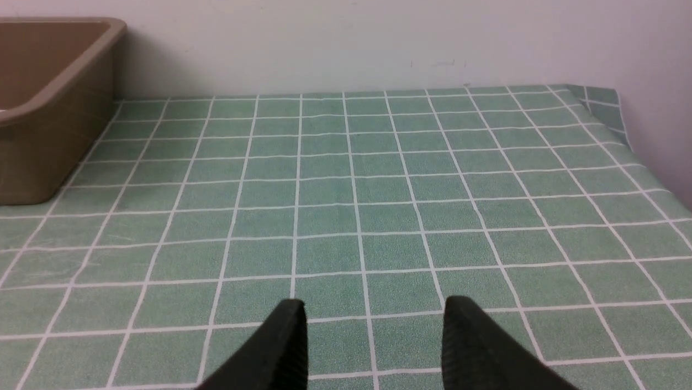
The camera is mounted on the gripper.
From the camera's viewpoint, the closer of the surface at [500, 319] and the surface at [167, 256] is the surface at [500, 319].
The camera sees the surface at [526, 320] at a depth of 12.0 in.
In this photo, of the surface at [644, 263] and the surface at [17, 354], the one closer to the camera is the surface at [17, 354].
